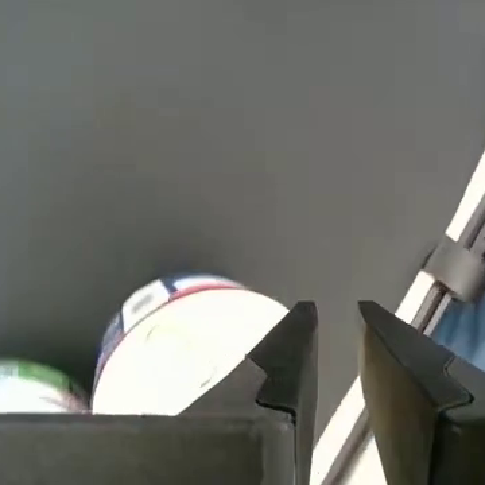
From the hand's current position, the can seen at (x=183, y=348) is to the left.
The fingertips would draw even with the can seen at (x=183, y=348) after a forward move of 3.7 centimetres.
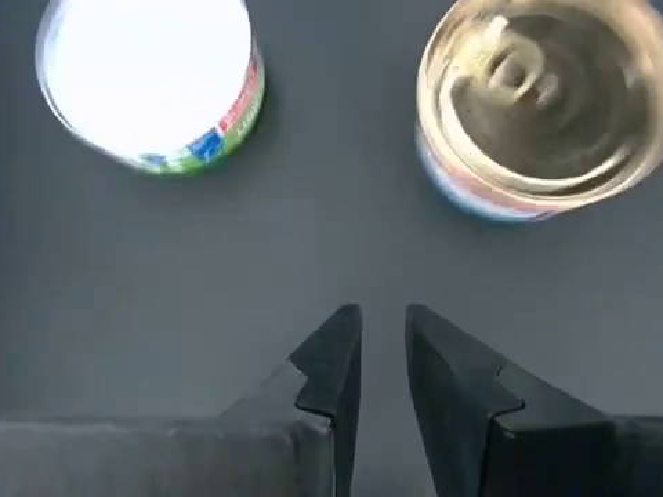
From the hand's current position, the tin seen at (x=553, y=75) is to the right.
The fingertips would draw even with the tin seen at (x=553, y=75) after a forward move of 7.1 centimetres.
